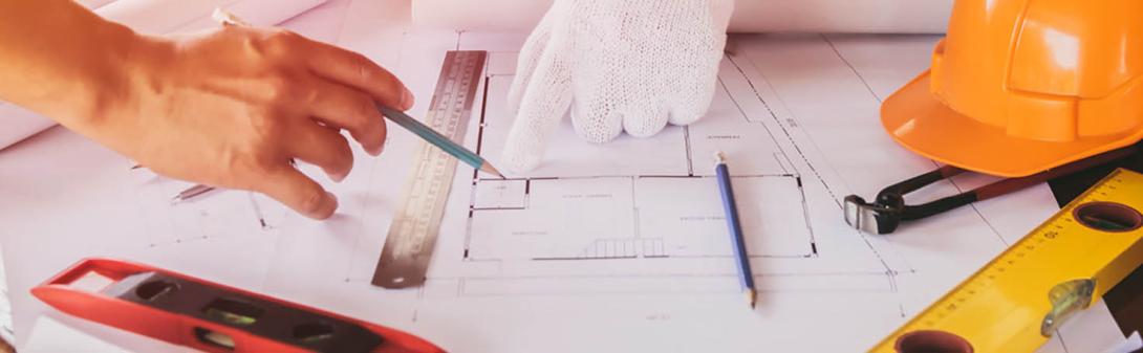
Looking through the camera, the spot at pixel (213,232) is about 1008 mm away.
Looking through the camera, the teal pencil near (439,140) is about 988 mm away.
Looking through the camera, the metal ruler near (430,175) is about 1051 mm away.
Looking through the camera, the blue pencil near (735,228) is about 976 mm away.
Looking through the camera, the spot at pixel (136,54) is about 930 mm away.
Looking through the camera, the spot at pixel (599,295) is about 940 mm away.
